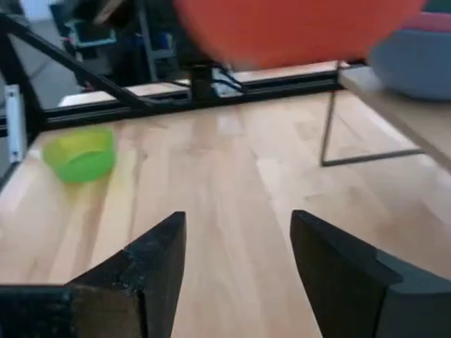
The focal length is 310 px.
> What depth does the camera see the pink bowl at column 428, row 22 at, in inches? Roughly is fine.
9 in
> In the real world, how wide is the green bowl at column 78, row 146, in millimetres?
106 mm
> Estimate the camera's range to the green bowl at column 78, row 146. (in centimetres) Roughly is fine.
53 cm
